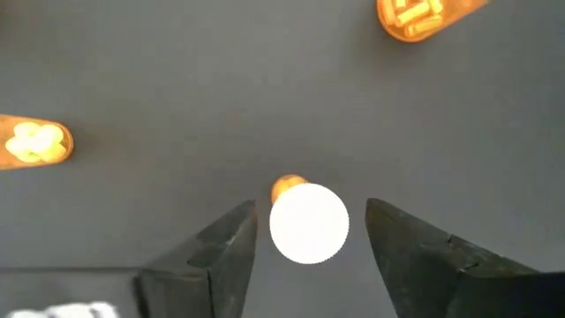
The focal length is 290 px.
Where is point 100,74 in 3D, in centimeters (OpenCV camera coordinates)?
(-9.4, -4.4, 14.5)

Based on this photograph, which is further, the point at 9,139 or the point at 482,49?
the point at 482,49

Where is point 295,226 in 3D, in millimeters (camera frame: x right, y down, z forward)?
(4, 21, 92)

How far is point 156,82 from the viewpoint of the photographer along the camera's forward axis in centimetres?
14.7

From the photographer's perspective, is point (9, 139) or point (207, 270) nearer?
point (207, 270)

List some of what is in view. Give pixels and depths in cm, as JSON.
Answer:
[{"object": "small orange bottle", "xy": [309, 232], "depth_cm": 9.2}]

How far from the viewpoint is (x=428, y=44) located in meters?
0.16

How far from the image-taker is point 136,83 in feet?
0.48

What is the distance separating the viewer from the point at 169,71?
0.15 m

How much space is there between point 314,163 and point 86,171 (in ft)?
0.39

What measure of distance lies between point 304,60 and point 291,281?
0.393 ft

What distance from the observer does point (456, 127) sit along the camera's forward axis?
160mm

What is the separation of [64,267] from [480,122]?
0.24 m

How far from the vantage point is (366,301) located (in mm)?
160

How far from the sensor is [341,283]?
0.16 metres

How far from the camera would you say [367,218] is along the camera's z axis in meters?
0.10

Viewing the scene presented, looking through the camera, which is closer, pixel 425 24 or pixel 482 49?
pixel 425 24

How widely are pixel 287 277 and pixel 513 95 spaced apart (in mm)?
164
